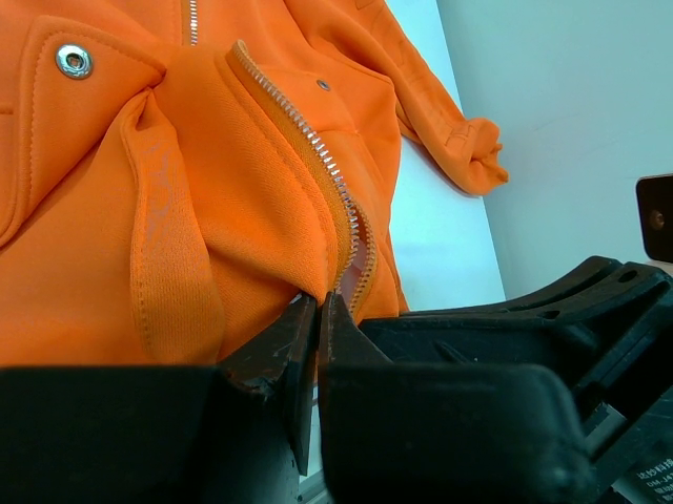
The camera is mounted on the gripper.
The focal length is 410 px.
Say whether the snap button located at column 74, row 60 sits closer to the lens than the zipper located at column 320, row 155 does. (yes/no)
no
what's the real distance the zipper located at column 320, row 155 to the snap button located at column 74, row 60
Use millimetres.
154
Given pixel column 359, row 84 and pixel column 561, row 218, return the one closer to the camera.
pixel column 359, row 84
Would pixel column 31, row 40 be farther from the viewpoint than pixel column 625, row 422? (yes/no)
yes
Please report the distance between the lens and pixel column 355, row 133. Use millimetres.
392
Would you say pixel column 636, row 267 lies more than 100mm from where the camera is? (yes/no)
yes
